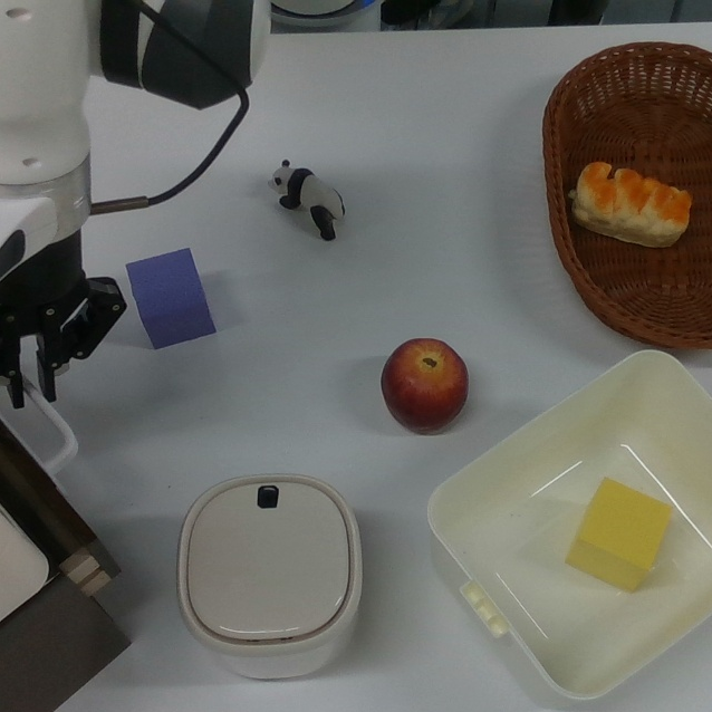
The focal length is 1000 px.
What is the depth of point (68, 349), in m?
0.712
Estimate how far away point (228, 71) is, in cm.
57.9
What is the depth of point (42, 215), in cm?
56.0
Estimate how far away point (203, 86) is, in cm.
57.7
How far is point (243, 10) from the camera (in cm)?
56.1
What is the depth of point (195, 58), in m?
0.564
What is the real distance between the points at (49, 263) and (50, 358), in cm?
11.6
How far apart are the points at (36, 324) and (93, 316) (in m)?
0.041
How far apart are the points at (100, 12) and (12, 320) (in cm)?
20.9
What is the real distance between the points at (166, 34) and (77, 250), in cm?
14.9
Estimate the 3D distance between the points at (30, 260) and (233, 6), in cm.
19.1
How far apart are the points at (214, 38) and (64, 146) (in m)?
0.103
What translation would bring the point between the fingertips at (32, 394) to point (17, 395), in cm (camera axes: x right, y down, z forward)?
-0.3, 0.1, -2.2
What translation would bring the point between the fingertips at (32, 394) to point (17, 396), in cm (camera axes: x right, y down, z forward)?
-0.3, 0.2, -2.2
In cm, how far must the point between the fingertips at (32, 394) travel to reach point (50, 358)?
5.2
